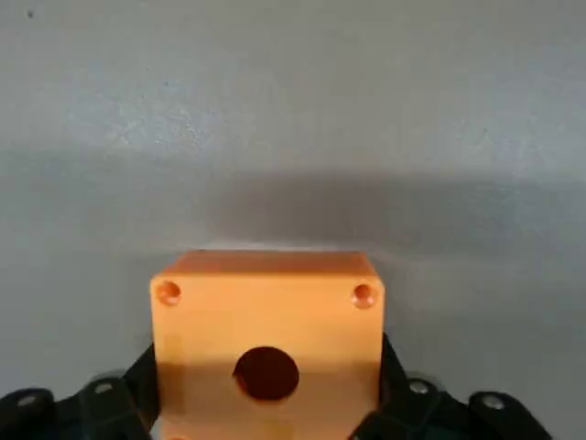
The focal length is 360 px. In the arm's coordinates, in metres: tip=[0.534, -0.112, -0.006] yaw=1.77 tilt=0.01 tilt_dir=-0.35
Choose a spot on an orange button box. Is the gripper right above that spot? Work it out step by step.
Orange button box: pixel (310, 320)
Going straight down, the gripper lands at: (275, 340)
Gap right in the picture: about 0.014 m
Gap up in the picture: about 0.026 m
Picture right, in the arm's axes = (cos(yaw), sin(yaw)) = (cos(1.77), sin(1.77)) = (-0.198, 0.980)
Picture up, in the arm's axes = (-sin(yaw), cos(yaw)) = (-0.980, -0.198)
Move = gap right * picture right + gap up * picture up = 0.014 * (-0.198, 0.980) + 0.026 * (-0.980, -0.198) = (-0.028, 0.009) m
Goal = tip + move = (0.534, -0.112) + (-0.028, 0.009) = (0.506, -0.103) m
Length of the move = sqrt((-0.028)^2 + 0.009^2) = 0.029 m
Lined up (within 0.02 m)? 0.029 >= 0.02, so no
